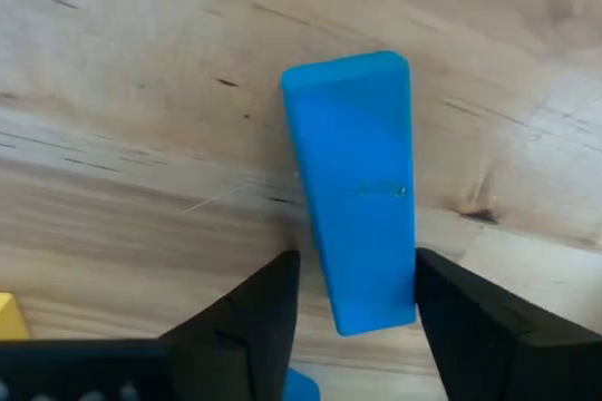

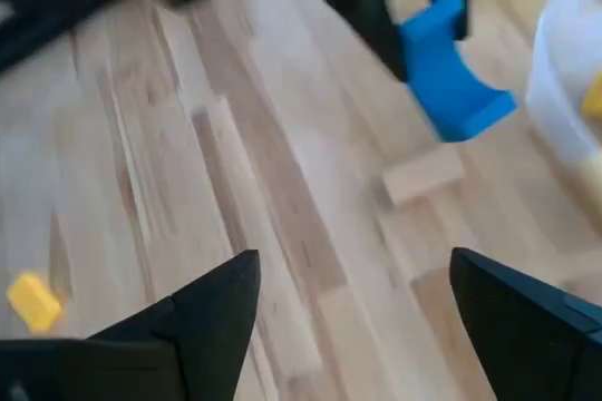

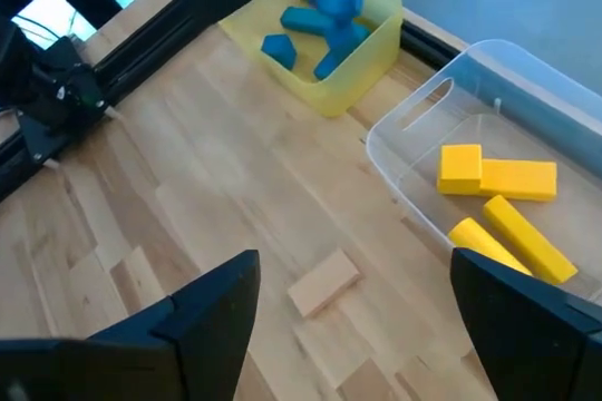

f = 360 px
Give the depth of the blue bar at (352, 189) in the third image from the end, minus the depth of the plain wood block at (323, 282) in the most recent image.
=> -23.6 centimetres
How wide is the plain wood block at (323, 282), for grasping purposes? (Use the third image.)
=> 3.2 centimetres
